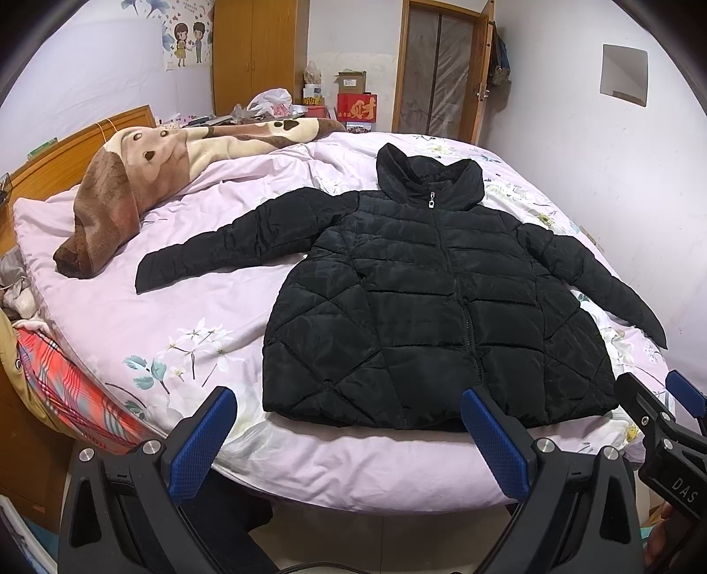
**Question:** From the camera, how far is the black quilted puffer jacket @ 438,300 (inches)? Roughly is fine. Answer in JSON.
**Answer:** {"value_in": 14}

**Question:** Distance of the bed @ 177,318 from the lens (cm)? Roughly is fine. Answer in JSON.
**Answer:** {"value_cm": 35}

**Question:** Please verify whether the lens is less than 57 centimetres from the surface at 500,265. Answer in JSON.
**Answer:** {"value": true}

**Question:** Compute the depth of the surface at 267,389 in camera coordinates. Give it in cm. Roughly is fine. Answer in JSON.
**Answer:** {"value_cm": 25}

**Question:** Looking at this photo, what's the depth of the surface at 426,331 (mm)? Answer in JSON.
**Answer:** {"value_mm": 325}

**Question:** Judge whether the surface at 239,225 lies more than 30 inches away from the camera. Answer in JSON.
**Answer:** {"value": false}

